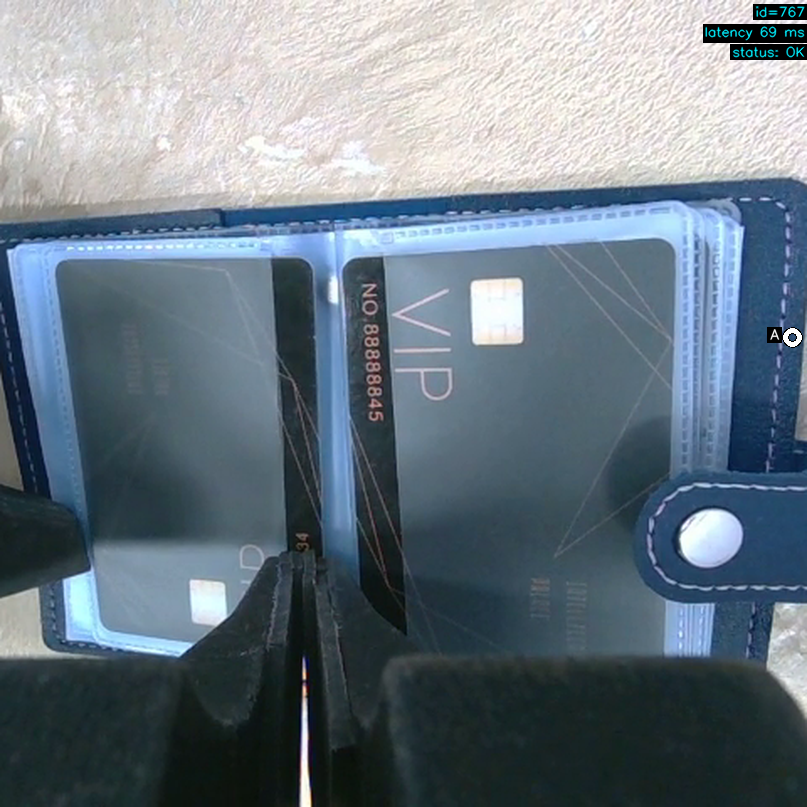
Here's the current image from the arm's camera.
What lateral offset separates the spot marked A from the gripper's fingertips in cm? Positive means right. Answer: +7.9
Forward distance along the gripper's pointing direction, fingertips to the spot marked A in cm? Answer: 0.6
